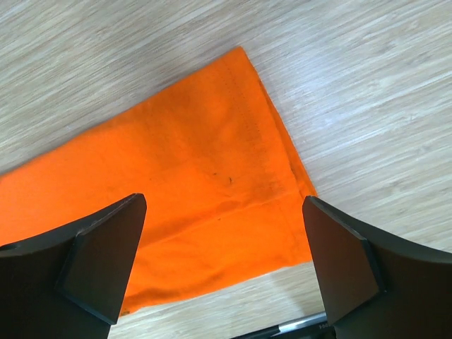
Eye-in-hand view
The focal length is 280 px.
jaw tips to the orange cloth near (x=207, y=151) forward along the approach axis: 68 millimetres.
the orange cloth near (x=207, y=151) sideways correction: 12 millimetres to the left.
